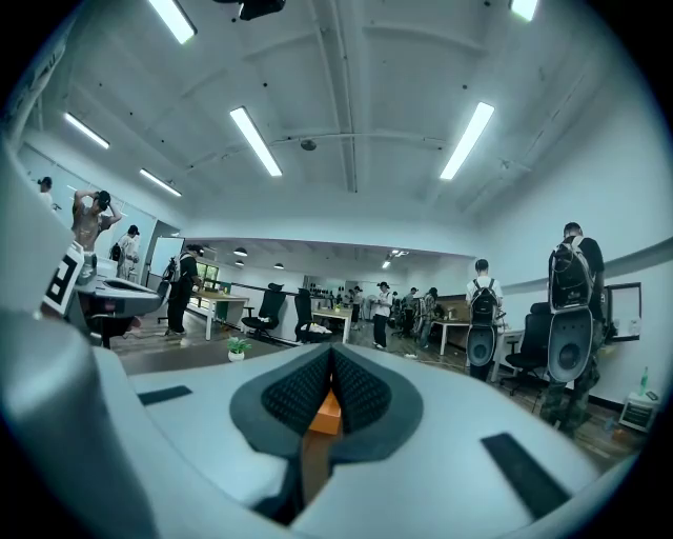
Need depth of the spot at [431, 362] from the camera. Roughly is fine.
252 cm.
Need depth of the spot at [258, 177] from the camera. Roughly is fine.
338 cm.
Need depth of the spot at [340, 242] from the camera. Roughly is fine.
316 cm.
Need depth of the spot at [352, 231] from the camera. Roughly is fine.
317 cm.
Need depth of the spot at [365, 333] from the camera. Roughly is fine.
494 cm.
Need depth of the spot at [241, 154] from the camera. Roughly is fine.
263 cm.
